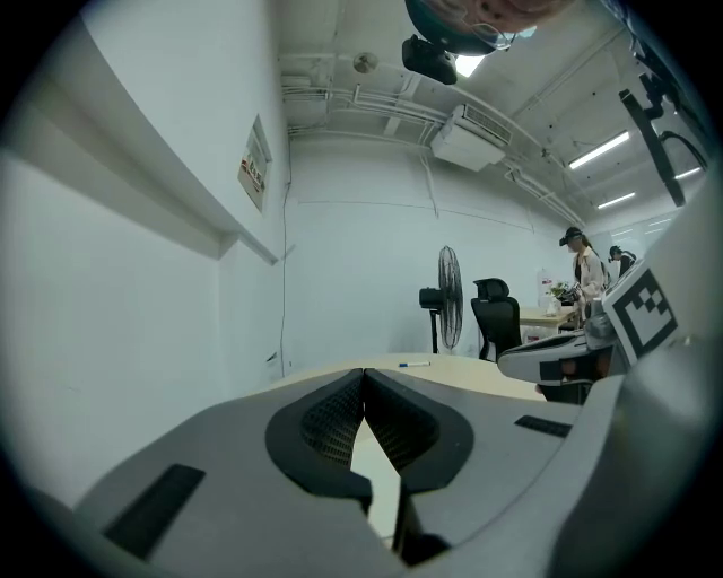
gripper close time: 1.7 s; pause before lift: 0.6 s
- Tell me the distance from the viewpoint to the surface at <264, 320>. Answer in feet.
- Around 3.8ft.
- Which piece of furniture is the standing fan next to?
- The standing fan is next to a black office chair.
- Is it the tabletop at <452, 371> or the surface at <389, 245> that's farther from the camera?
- The surface at <389, 245> is farther.
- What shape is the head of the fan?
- The fan's head is round.
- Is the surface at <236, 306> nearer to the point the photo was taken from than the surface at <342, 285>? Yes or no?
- Yes
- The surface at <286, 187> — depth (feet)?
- 5.3ft or so.
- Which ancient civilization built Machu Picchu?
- The Inca
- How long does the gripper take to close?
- The gripper takes 1.7 s to close.
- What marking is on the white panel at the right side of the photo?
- It has a black and white square marker with a blocky, checkered pattern.
